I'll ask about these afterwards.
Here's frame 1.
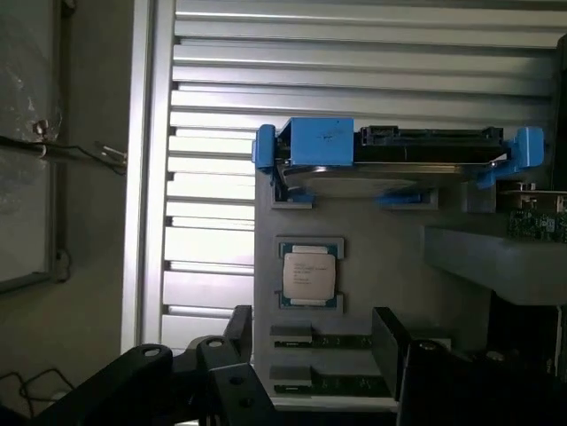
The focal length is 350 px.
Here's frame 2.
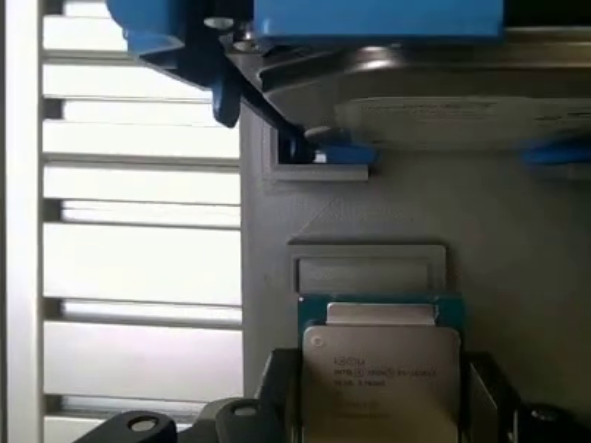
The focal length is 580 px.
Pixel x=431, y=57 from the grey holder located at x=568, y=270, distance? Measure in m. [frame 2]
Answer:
About 0.167 m.
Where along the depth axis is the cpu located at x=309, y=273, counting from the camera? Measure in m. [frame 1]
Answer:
About 0.284 m.
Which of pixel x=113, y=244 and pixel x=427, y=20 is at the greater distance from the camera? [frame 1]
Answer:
Pixel x=113, y=244.
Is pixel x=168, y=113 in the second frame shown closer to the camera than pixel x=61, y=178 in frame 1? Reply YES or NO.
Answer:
YES.
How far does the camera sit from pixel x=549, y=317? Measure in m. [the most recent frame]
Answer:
About 0.208 m.
